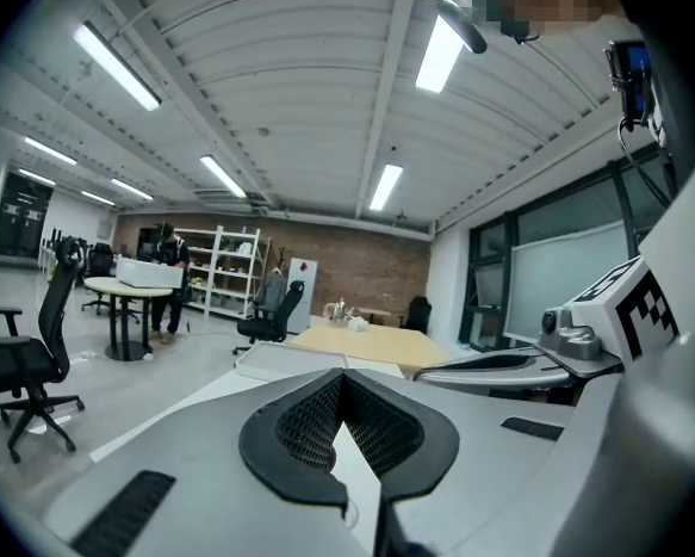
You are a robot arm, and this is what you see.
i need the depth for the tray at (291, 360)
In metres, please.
0.63m.
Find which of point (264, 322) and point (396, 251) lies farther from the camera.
Point (396, 251).
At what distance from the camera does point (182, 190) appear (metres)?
2.91m.
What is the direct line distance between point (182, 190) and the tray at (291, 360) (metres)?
4.72m.
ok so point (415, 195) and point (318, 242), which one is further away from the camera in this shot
Point (318, 242).
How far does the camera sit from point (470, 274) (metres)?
2.98m.
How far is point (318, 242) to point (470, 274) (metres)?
3.19m.
